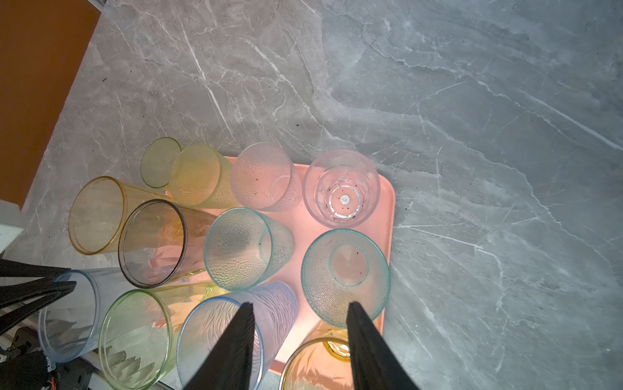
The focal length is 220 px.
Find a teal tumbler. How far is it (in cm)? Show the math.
Location: (343, 273)
Edges: (302, 289), (388, 264)
Size in the image = sqrt((388 - 302)**2 + (289 - 264)**2) = 90 px
Actual size ~ 7.9 cm
Depth = focal length * actual size / size in the image = 220 * 7.9 / 90 = 19.3 cm
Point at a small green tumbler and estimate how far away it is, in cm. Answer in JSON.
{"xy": [158, 162], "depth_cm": 32.4}
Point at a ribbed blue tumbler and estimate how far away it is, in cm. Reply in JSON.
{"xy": [206, 324], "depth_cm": 19.8}
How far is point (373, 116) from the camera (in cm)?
34.2
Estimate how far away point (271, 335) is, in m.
0.197
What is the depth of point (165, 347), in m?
0.207
